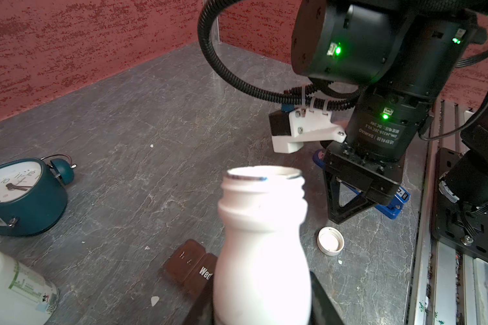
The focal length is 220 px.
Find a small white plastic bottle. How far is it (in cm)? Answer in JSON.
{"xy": [262, 236], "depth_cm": 6.4}
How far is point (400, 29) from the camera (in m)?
0.14
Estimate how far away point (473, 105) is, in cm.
52.8
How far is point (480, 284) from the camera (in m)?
0.26
